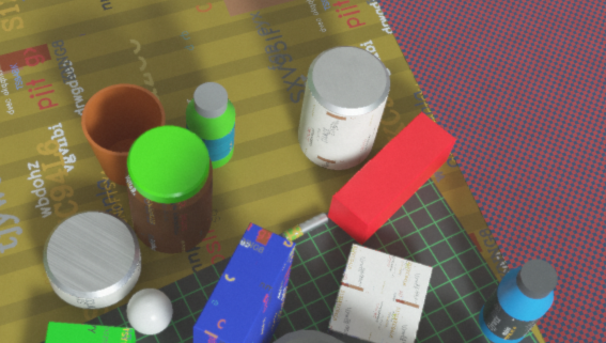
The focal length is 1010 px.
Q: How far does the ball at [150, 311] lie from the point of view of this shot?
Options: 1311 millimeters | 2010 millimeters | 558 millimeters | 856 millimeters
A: 856 millimeters
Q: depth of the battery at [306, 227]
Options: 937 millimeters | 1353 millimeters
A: 937 millimeters
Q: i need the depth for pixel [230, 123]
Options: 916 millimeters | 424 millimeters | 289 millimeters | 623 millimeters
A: 916 millimeters
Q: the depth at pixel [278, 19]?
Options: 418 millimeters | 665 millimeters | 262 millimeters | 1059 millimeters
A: 1059 millimeters
